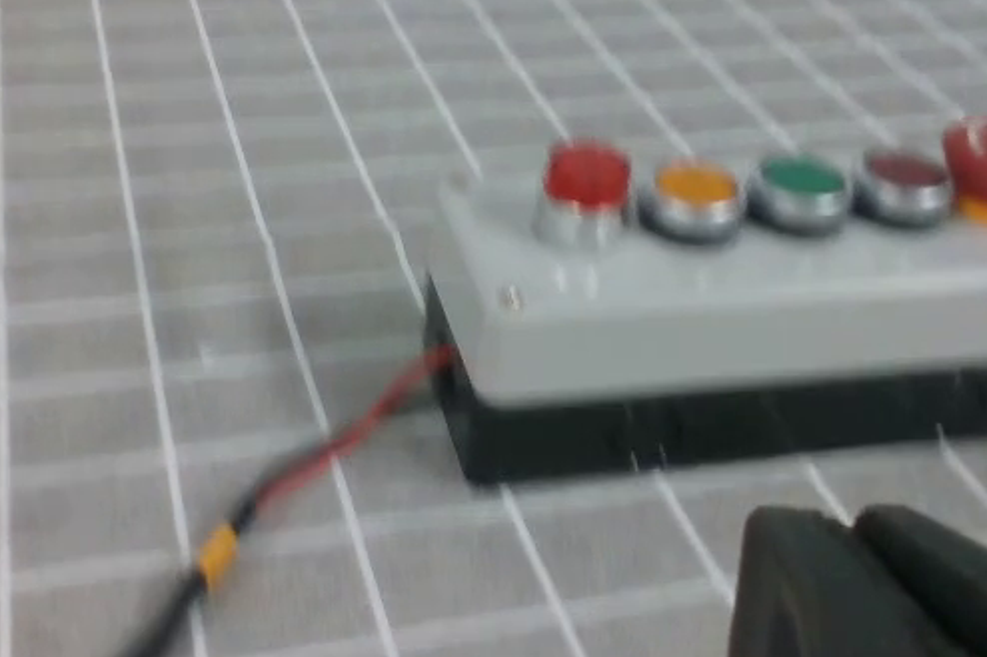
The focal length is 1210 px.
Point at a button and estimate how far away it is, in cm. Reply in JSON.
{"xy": [798, 192], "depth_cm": 35.2}
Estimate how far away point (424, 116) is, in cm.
55.0
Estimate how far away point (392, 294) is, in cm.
44.2
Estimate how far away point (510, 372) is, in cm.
33.8
